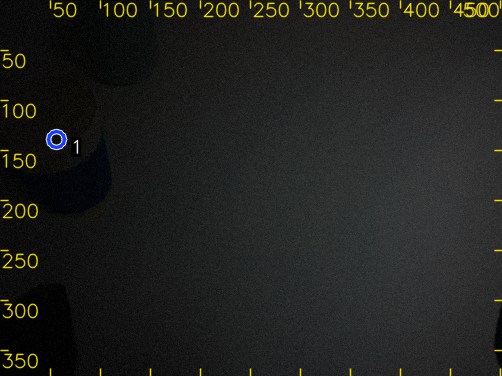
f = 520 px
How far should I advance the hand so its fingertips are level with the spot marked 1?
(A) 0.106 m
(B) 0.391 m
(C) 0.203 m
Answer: (C) 0.203 m
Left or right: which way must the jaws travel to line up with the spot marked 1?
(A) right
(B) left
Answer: (B) left
